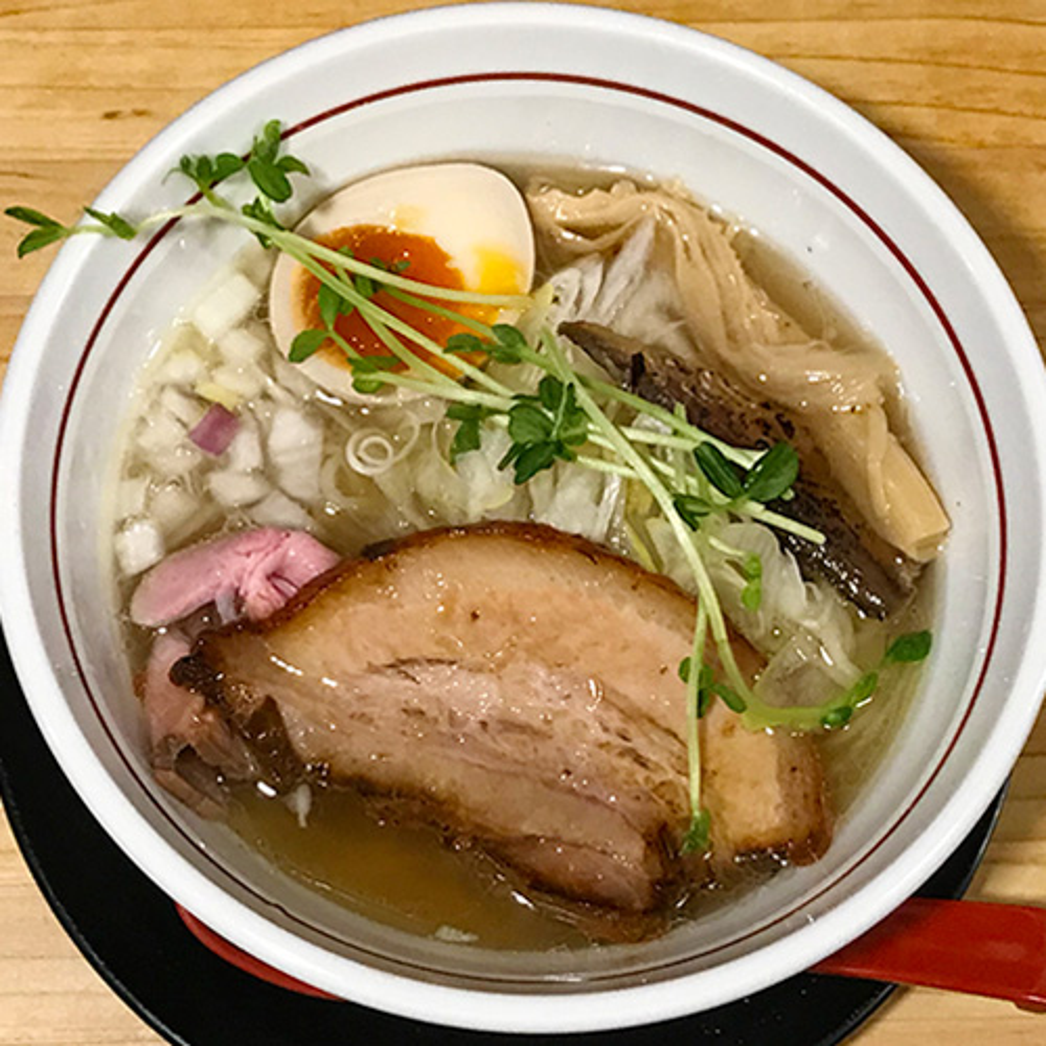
Give the depth of the sliced pork chashu relative to the camera. 369 millimetres
what depth is the soup at 370 millimetres
What's the length of the vector from the soft-boiled egg half at (411, 245) to the sliced pork chashu at (517, 712)? 101 millimetres
What is the distance between the camera and the soft-boiled egg half? 407 millimetres
Estimate the camera's range to the spot at pixel (262, 835). 376 millimetres
